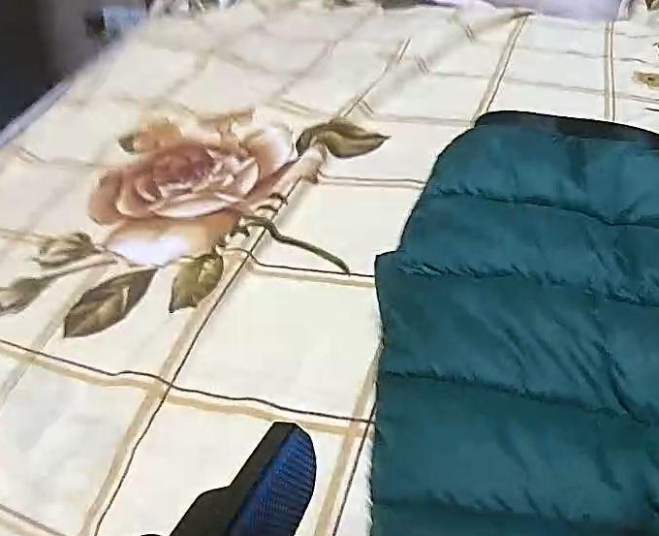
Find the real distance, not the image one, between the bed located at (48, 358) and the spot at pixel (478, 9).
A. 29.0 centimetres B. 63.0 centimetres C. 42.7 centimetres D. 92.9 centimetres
B
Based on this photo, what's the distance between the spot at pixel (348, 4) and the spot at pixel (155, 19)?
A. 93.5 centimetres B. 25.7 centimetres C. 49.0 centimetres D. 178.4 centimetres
B
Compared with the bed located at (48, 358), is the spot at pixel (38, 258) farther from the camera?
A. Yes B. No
A
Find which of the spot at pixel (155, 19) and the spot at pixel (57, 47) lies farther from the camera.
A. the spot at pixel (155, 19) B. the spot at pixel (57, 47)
B
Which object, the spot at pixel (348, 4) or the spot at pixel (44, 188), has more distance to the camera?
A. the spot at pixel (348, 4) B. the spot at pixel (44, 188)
A
